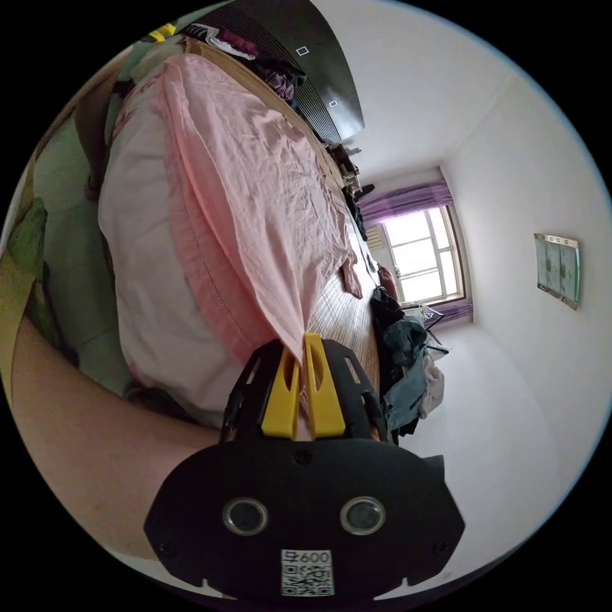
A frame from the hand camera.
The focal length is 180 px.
Tell me how far into the scene the point at <461, 367> sits, measured from the camera. Use m. Roughly is fine. Tell me briefly. -> In camera coordinates, the point at <461, 367> has a depth of 3.8 m.
Tell me how far into the scene the point at <455, 262> sits, measured from the camera. Use m. Roughly is fine. Tell me briefly. -> In camera coordinates, the point at <455, 262> has a depth of 5.1 m.
Tell me how far into the scene the point at <451, 370> sits, measured from the camera. Use m. Roughly is fine. Tell me briefly. -> In camera coordinates, the point at <451, 370> has a depth of 4.0 m.
Tell me how far into the scene the point at <346, 176> sits, measured from the camera. Use m. Roughly is fine. Tell me briefly. -> In camera coordinates, the point at <346, 176> has a depth of 2.8 m.
Tell me how far into the scene the point at <415, 333> sits, measured from the camera. Use m. Roughly is fine. Tell me briefly. -> In camera coordinates, the point at <415, 333> has a depth of 1.0 m.
